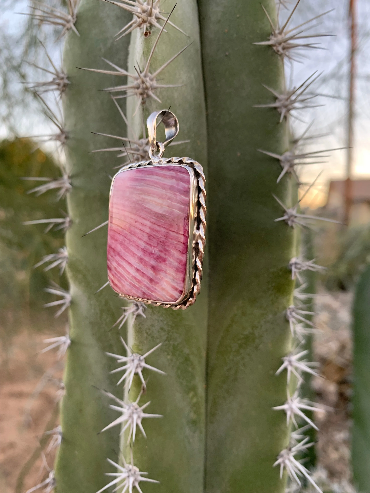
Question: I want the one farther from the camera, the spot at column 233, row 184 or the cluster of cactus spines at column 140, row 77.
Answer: The spot at column 233, row 184.

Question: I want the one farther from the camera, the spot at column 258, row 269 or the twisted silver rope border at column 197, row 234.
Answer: The spot at column 258, row 269.

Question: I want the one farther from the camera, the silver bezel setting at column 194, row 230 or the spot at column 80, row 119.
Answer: The spot at column 80, row 119.

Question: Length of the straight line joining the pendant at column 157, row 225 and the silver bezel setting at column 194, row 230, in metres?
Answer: Approximately 0.011 m.

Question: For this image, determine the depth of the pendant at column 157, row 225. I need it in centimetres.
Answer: Approximately 14.0 cm.

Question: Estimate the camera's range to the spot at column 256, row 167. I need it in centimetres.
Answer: Approximately 15.6 cm.

